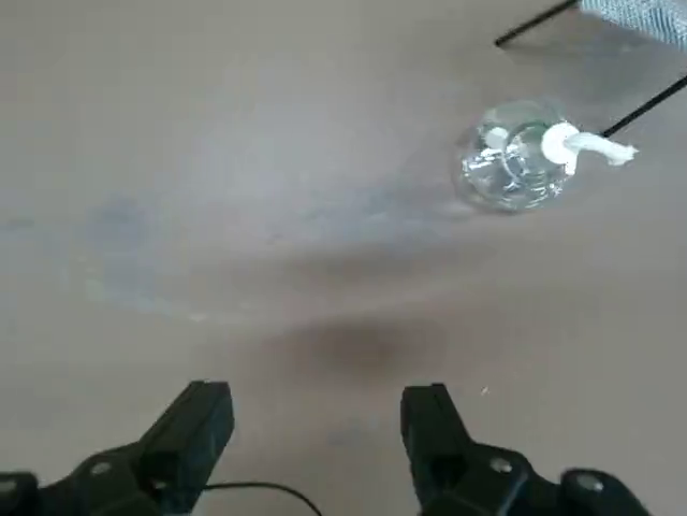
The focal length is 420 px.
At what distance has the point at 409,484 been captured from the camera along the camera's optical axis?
36.7cm

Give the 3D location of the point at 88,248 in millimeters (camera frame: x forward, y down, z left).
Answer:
(335, -11, 210)

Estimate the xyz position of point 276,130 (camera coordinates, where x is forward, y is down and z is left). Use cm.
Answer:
(32.9, -10.4, 5.6)

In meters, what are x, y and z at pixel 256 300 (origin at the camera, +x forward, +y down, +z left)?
(0.344, 0.031, 0.075)

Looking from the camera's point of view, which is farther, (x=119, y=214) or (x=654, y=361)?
(x=654, y=361)

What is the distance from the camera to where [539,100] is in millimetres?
331

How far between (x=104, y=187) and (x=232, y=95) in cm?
12.6

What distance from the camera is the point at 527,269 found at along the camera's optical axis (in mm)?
346

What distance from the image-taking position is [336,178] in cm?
33.4

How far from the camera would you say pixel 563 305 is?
0.351m

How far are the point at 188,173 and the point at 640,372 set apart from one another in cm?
41.9

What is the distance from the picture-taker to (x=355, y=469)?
14.33 inches

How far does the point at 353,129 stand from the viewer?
1.083 feet

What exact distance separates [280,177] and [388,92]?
0.108 m

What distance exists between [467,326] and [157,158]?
0.946 feet

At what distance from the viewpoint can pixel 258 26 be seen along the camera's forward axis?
319 mm

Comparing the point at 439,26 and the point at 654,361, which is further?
the point at 654,361

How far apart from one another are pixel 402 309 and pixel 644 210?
0.716ft

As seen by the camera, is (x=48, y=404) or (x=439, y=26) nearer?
(x=439, y=26)

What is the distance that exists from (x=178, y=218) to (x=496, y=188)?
0.259m

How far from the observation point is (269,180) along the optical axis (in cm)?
33.3
